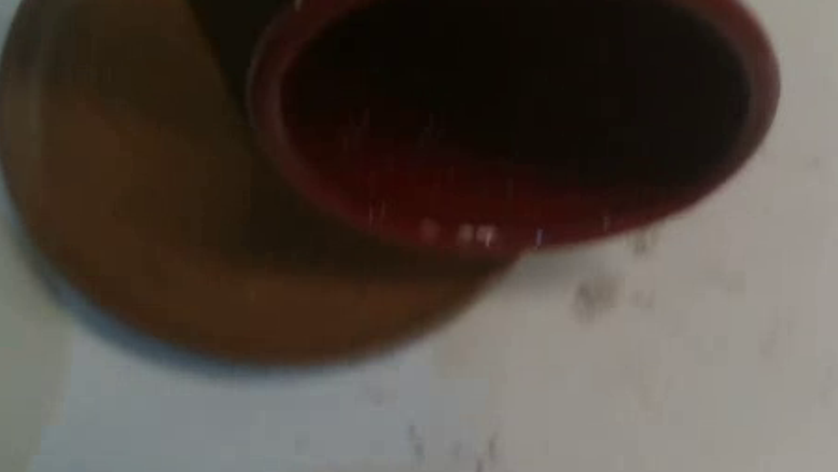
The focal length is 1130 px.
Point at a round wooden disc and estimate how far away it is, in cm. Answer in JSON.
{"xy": [144, 187], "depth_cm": 28.9}
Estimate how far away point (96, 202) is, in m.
0.286
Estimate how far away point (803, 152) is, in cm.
31.2
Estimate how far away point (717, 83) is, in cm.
22.7
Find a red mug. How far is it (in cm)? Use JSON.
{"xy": [488, 69], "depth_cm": 27.3}
